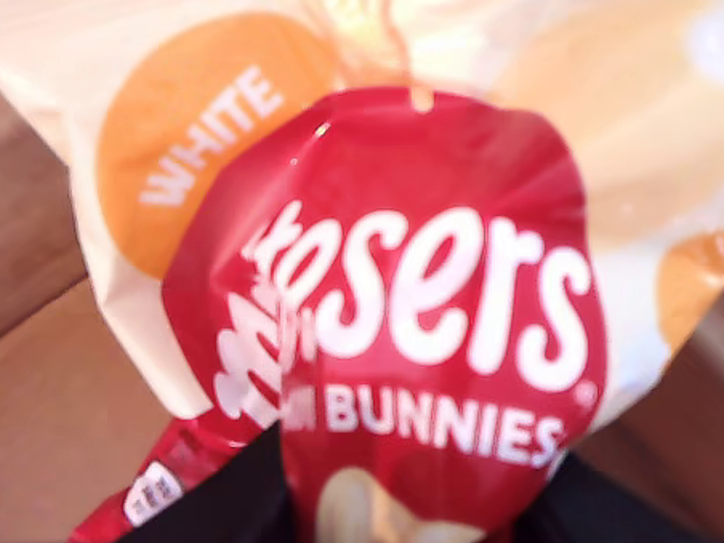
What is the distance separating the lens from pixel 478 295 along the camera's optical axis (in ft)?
0.265

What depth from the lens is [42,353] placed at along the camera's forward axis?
0.744 ft

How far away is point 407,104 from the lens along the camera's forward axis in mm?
91

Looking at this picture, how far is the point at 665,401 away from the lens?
210mm

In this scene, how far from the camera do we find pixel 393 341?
81 mm

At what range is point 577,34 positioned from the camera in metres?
0.090

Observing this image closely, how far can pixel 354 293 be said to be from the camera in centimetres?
8.4

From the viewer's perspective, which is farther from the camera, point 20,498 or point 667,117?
point 20,498

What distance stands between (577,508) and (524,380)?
2.0 centimetres

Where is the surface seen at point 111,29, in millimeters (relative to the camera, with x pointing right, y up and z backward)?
(-35, 34, -102)

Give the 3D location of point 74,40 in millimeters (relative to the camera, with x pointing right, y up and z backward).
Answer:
(-41, 33, -103)

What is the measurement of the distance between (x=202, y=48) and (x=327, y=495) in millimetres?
62

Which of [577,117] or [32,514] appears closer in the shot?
[577,117]

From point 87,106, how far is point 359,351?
0.058 metres

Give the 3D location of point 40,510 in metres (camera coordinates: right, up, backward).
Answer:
(-0.090, -0.067, -0.209)

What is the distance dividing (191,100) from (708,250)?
72mm

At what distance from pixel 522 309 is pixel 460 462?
1.8cm

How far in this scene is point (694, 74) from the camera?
87 mm

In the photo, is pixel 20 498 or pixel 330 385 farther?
pixel 20 498

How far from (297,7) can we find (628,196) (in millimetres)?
49

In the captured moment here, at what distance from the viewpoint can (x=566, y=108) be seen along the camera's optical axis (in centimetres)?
8.8
